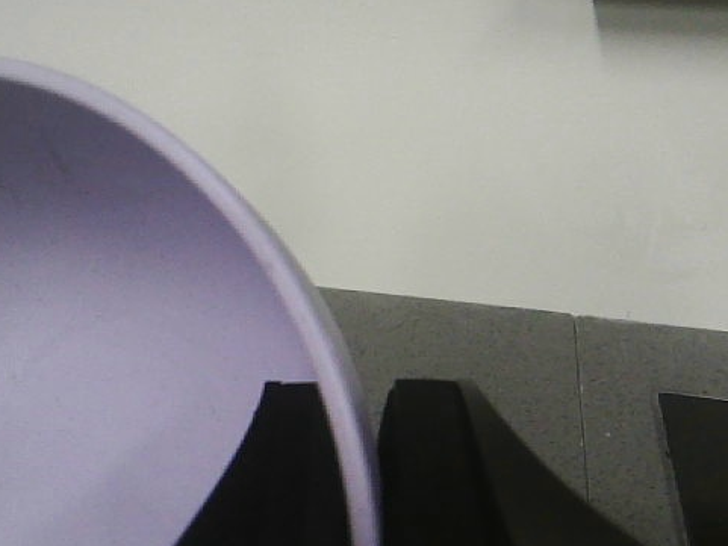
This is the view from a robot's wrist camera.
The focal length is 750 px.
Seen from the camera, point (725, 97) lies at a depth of 580 mm.
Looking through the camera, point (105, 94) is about 108 mm away.
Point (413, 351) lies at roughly 655 mm from the camera.
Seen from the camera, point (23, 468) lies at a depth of 163 mm.
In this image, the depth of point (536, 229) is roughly 669 mm.
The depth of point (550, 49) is 588 mm.
